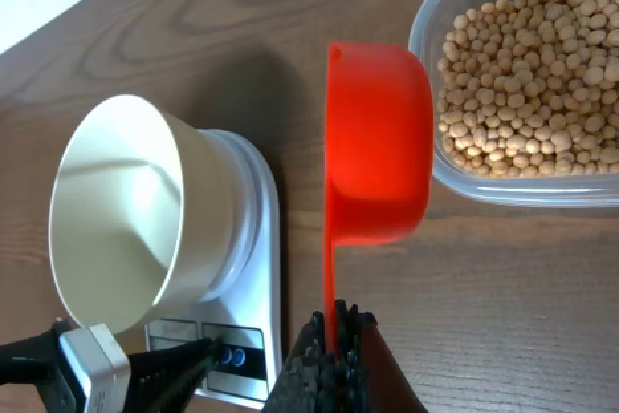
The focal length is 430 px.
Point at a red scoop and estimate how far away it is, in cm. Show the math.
Position in the image: (378, 118)
Edges: (325, 197), (427, 198)
Span in the image = √((427 - 325)² + (198 - 197)²) = 102 px
Real span ≈ 2.4 cm
Depth = focal length · real span / span in the image = 430 · 2.4 / 102 = 10.1 cm
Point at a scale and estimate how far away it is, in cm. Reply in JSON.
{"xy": [237, 314], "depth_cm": 33.0}
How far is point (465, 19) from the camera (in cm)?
21.8
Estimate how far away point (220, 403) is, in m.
0.360
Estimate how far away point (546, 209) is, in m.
0.240
